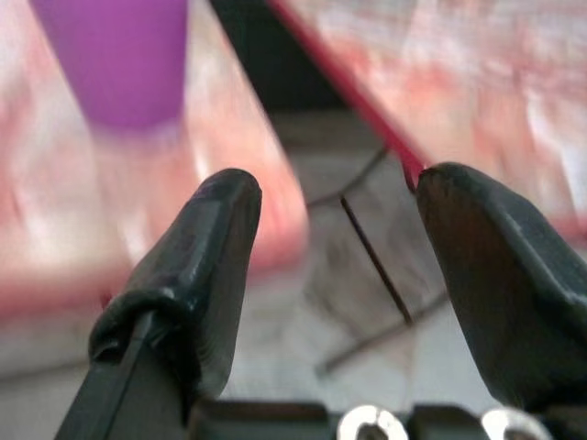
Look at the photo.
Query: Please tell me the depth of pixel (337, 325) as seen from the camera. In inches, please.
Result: The depth is 38 inches.
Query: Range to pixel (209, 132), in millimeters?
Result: Maybe 189 millimeters.
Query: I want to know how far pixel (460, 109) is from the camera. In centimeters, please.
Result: 23 centimeters.
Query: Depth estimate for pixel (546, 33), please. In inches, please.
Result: Approximately 15 inches.
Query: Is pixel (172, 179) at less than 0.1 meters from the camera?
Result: no
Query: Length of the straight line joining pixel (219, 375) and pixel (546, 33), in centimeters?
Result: About 46 centimeters apart.
